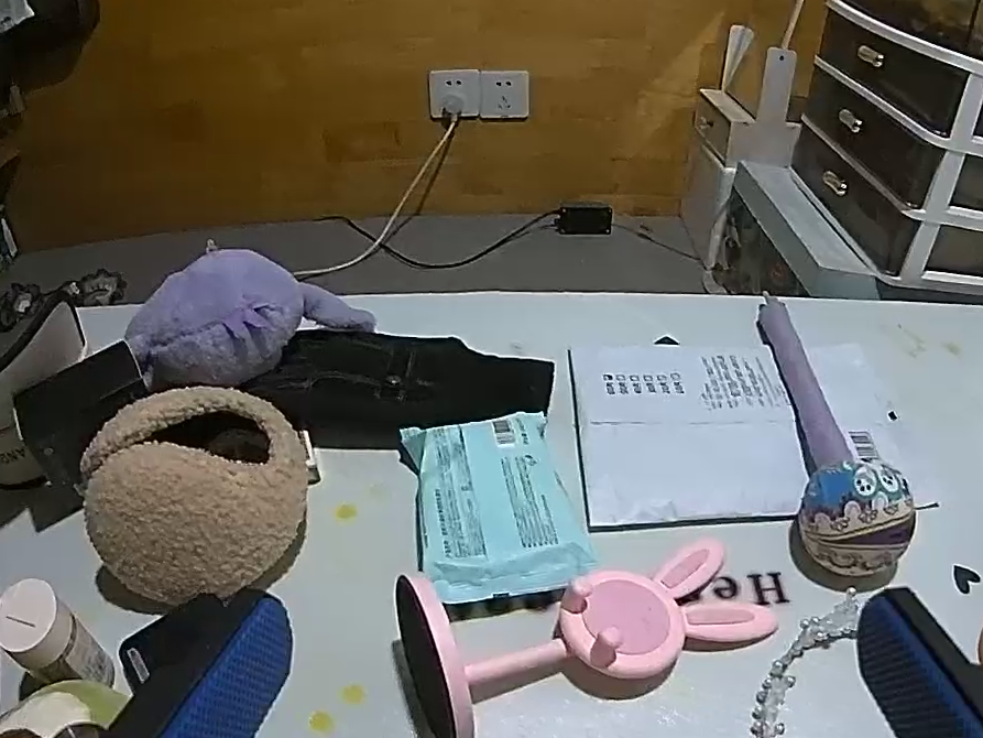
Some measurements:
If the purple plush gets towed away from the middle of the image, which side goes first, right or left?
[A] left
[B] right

[A] left

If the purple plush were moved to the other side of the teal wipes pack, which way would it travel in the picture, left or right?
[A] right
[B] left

[A] right

